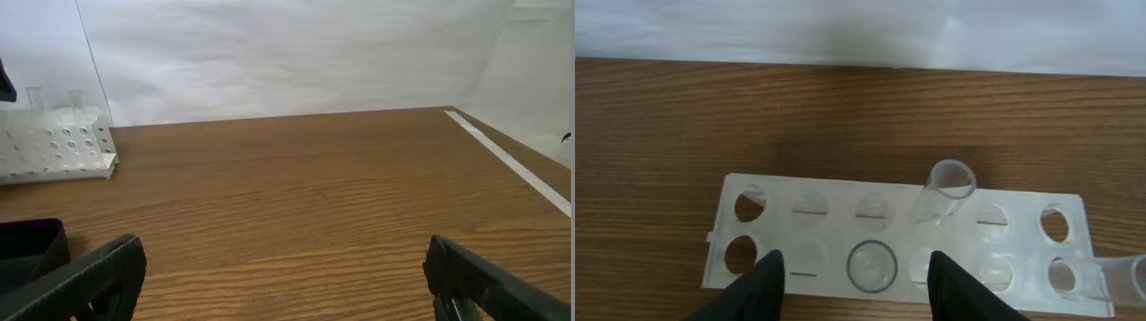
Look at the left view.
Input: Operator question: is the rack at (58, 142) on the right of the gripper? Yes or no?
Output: No
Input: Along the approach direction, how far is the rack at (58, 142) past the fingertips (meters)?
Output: 0.259 meters along the approach axis.
